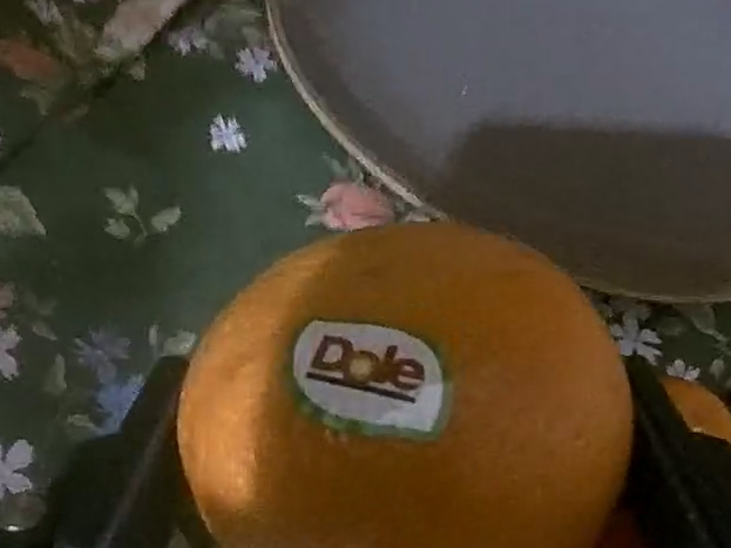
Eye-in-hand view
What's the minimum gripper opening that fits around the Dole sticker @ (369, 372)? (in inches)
0.8 inches.
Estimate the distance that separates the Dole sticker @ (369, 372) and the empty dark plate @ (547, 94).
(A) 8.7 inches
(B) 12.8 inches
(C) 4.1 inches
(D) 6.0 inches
(D)
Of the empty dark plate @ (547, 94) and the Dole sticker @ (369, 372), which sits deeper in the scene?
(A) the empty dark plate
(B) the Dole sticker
(A)
